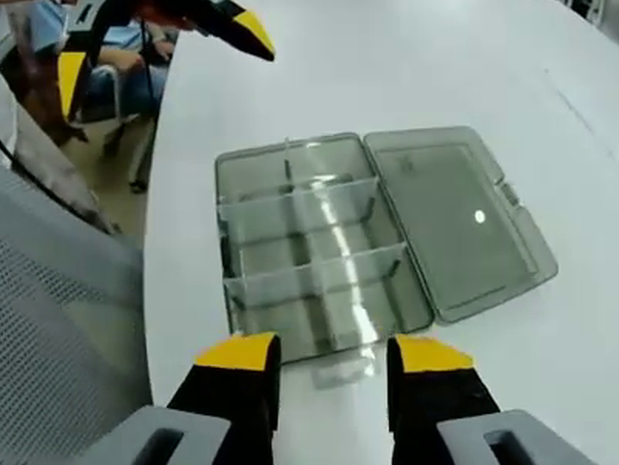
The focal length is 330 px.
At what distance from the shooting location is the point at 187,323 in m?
0.22

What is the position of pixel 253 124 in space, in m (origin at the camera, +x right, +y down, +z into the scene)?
(-0.059, -0.111, 0.323)

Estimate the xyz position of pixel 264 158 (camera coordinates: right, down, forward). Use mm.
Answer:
(-35, -56, 245)

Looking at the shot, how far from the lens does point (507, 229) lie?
8.81 inches

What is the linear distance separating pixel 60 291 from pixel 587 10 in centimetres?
457.2

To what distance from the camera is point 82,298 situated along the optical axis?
19.1cm

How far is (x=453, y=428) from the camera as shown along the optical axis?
5.8cm

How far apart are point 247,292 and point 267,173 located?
10.3 cm

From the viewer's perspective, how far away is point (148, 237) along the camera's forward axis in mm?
258

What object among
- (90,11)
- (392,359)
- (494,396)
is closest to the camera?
(392,359)

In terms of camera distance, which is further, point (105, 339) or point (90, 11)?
point (105, 339)

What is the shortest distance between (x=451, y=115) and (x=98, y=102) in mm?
1130

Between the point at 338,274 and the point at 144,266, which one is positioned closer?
the point at 338,274

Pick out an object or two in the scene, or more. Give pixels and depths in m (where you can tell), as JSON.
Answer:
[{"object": "box", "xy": [317, 232], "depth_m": 0.255}, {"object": "mesh chair", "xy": [8, 325]}]

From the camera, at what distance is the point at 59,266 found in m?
0.18

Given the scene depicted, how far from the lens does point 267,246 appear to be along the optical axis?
0.25 meters

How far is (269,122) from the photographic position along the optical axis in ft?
1.06

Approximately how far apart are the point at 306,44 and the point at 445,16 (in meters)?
0.30
